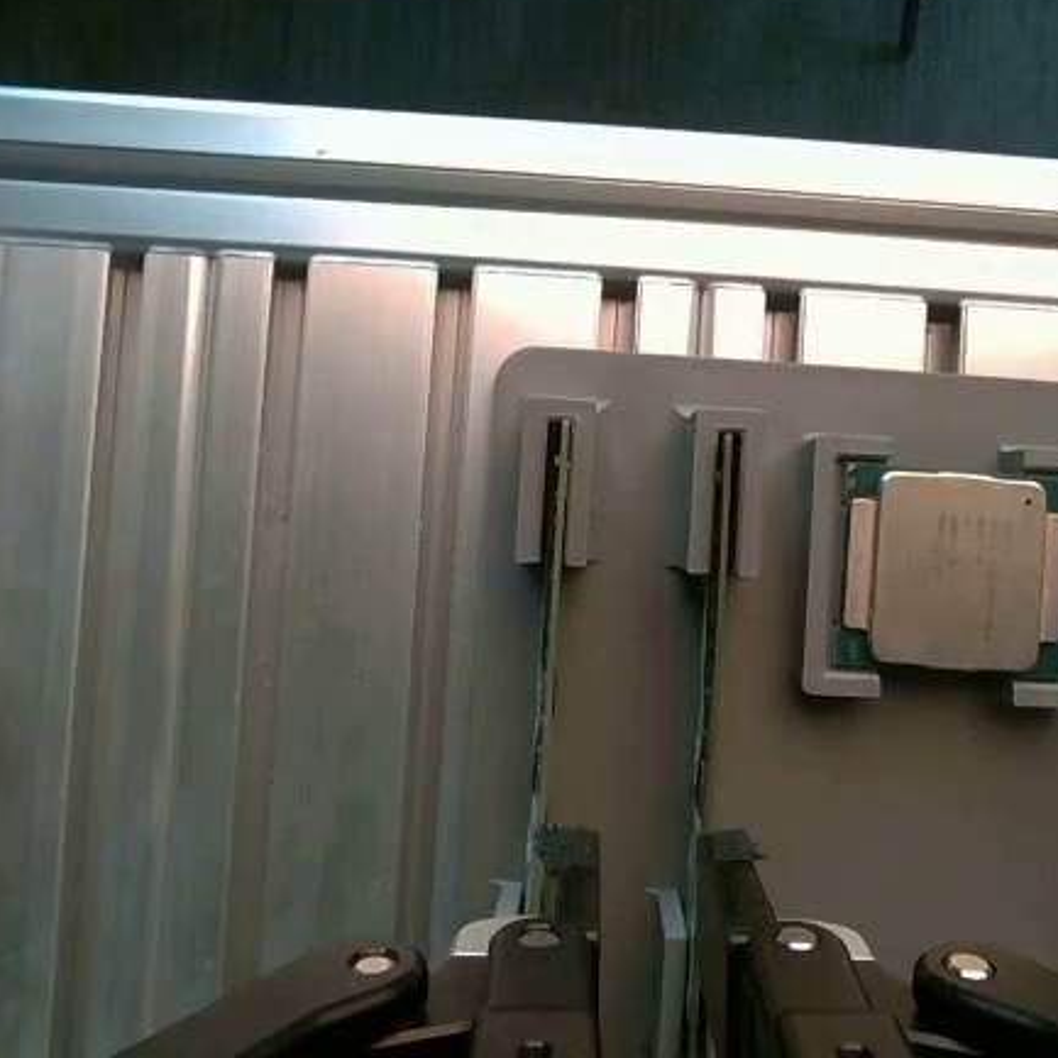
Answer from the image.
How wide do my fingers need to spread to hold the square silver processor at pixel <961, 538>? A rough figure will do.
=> About 4cm.
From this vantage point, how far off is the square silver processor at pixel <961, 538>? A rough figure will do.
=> About 21cm.
